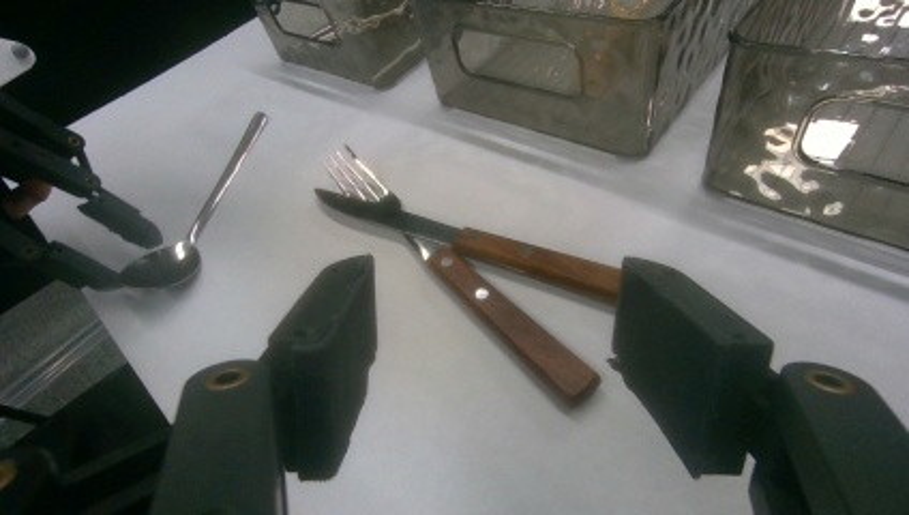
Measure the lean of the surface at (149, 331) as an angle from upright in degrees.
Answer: 90°.
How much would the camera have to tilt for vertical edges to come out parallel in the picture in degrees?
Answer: 49°.
